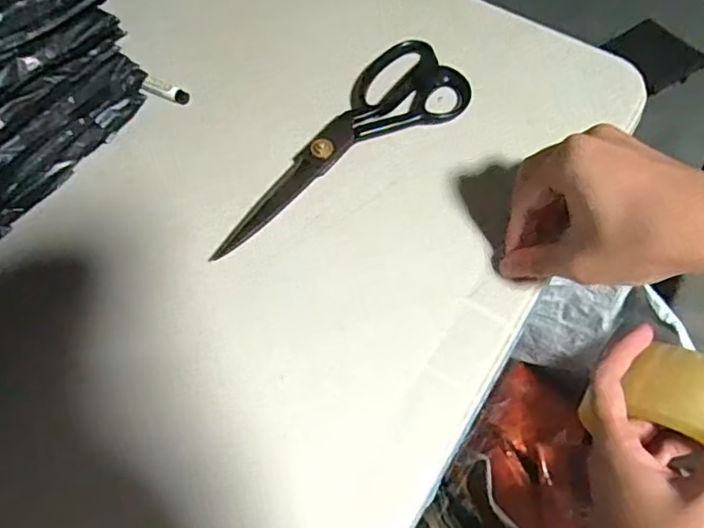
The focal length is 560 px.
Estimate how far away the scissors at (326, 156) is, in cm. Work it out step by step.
Edge pixels: (210, 257), (470, 101)
True span across the line of sight ~ 22.4 cm
Span in pixels = sqrt((470 - 210)**2 + (257 - 101)**2) = 303 px
Distance from the camera = focal length * true span / span in pixels = 560 * 22.4 / 303 = 41.4 cm
